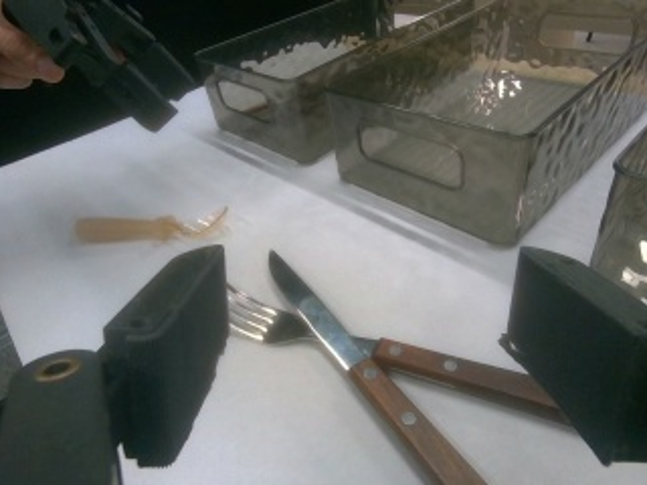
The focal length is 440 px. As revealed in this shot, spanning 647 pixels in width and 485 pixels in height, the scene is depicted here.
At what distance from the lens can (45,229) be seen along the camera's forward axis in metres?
0.367

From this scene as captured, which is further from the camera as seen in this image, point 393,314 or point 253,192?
point 253,192

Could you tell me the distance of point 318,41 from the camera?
51.3cm

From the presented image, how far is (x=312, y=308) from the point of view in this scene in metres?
0.245

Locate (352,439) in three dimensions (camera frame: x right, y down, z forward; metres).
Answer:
(0.013, 0.087, 0.192)

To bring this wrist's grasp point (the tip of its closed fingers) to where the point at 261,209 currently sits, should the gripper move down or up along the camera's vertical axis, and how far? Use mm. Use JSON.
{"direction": "up", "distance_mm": 32}

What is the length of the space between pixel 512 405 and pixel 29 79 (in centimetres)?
35.4

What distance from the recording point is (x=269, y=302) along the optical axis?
26.5 centimetres

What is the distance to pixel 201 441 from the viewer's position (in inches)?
7.96

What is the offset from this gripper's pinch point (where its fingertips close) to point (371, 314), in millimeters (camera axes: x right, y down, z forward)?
(16, 33, 133)

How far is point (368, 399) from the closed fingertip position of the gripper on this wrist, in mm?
106

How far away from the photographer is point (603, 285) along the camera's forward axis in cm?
8.1

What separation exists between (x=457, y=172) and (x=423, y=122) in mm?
41

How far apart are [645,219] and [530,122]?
0.218 m

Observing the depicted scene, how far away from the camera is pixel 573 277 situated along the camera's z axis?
0.083 metres

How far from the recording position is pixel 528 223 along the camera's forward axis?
26.8 cm

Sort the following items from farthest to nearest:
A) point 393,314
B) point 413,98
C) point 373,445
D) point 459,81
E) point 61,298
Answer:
point 459,81
point 413,98
point 61,298
point 393,314
point 373,445

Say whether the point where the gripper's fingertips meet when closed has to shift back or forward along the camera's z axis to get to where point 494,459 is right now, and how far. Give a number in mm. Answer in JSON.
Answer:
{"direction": "forward", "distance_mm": 64}

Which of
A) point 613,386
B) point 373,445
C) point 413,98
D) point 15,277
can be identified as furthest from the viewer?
point 413,98

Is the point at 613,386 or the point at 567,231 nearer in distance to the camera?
the point at 613,386

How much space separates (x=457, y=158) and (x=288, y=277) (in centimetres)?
12.7

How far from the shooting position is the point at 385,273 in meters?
0.268

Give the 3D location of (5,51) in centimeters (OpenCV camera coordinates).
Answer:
(-19.0, -11.4, 26.3)

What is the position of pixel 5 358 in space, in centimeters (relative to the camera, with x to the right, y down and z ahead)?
(-82.7, 30.2, 114.5)

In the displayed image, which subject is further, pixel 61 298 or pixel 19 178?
pixel 19 178

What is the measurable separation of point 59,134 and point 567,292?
1.338 meters

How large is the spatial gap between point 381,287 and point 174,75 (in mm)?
241
